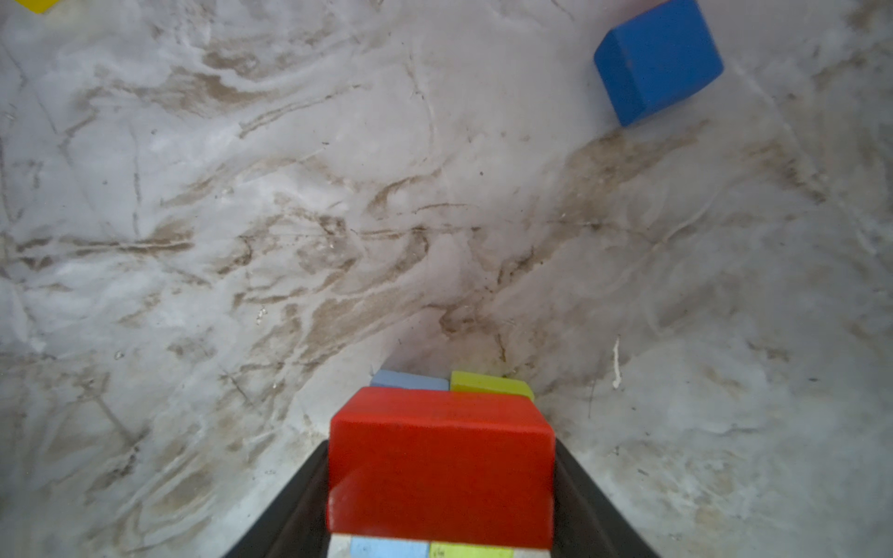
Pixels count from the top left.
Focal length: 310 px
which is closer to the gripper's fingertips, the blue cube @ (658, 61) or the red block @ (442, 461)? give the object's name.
The red block.

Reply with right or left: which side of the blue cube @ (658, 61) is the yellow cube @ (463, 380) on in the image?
Left.

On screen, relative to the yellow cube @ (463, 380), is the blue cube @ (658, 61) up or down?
Up.

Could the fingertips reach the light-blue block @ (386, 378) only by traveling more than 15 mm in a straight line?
Yes.

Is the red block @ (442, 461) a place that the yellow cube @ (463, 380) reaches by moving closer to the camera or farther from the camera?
Closer.

